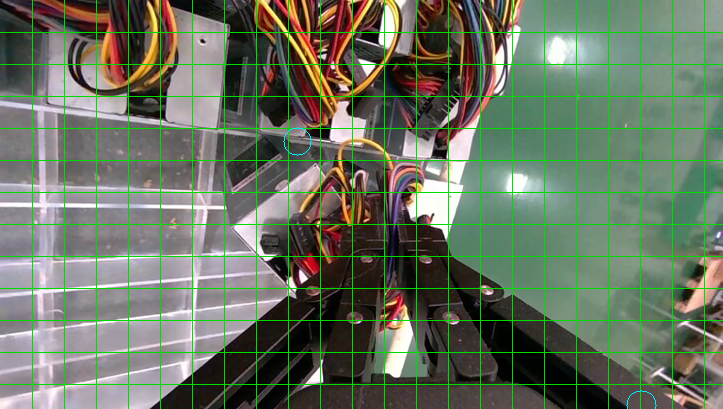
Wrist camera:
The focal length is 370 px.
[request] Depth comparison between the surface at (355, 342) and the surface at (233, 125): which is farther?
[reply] The surface at (233, 125).
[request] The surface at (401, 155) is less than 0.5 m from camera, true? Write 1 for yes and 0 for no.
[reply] 1
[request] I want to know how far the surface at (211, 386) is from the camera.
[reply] 0.072 m.
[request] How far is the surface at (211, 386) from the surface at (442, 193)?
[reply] 0.312 m.
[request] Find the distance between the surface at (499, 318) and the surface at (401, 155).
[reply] 0.230 m.
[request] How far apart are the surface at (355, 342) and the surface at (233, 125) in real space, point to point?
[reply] 0.279 m.
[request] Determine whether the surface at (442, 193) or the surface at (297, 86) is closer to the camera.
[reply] The surface at (297, 86).
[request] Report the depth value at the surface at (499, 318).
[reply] 0.095 m.
